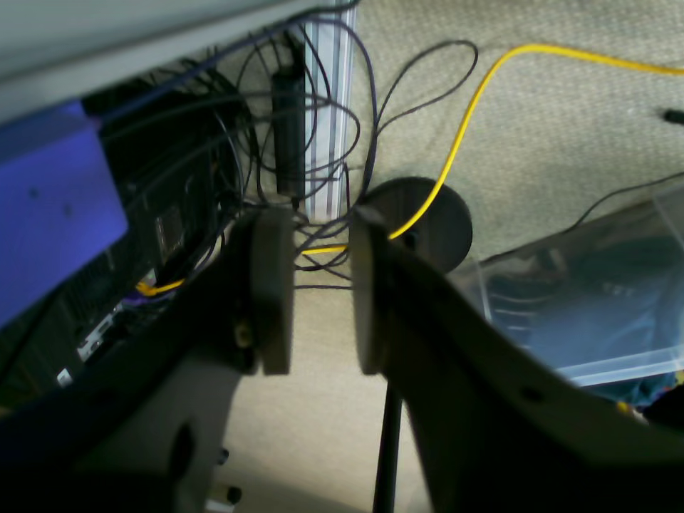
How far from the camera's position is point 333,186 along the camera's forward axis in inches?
26.78

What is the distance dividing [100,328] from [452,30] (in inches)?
23.72

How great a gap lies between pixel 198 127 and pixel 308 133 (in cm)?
16.8

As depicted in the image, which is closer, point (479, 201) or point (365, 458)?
point (479, 201)

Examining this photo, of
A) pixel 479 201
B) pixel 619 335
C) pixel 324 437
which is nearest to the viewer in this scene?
pixel 619 335

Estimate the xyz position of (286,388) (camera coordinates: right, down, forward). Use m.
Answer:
(-0.172, 0.406, 1.189)

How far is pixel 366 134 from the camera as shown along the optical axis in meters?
0.64

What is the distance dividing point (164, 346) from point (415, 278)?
53 millimetres

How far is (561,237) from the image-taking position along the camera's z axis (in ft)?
2.22

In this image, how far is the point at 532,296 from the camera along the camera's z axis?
0.63 meters

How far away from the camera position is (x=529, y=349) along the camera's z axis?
560 millimetres

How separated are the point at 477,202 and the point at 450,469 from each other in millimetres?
664

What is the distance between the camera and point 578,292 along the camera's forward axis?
0.58m

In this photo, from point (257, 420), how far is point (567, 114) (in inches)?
49.65

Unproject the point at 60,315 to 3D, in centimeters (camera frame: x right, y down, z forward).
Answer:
(-29.5, 6.2, 39.0)

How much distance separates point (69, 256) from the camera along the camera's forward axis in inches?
4.66

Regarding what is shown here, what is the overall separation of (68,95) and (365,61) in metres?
0.52

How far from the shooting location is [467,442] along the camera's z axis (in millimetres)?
66

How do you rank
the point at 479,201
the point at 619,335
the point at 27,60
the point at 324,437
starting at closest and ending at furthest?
the point at 27,60, the point at 619,335, the point at 479,201, the point at 324,437

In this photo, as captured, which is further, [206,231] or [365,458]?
[365,458]

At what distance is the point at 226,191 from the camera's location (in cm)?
68.7

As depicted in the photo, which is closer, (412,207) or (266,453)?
(412,207)

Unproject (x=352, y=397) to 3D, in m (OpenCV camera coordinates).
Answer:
(0.028, 0.414, 1.145)
